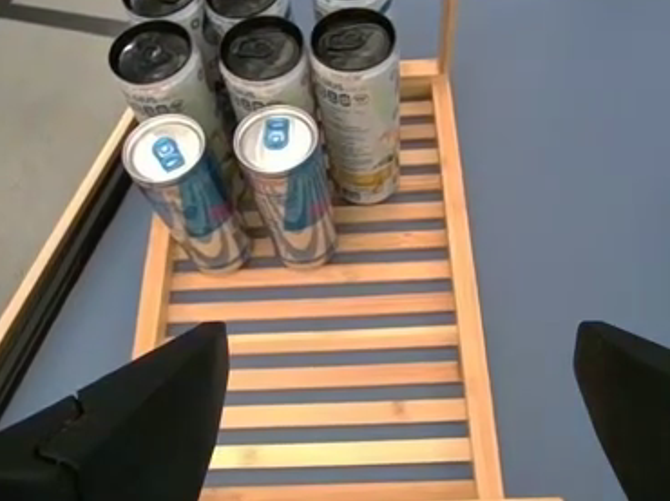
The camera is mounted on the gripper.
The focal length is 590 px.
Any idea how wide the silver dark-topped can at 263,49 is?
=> The silver dark-topped can at 263,49 is approximately 5.2cm in width.
